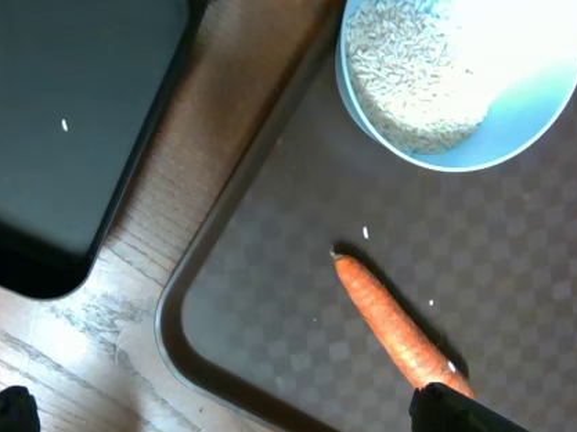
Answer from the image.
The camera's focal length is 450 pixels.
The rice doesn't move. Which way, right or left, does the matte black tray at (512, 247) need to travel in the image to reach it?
left
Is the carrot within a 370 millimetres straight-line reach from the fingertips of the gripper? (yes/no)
Yes.
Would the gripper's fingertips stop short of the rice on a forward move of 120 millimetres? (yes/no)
Yes.
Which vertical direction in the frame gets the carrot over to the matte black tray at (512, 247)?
up
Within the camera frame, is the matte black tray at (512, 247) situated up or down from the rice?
down
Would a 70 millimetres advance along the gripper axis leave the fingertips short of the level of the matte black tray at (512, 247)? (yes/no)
Yes.
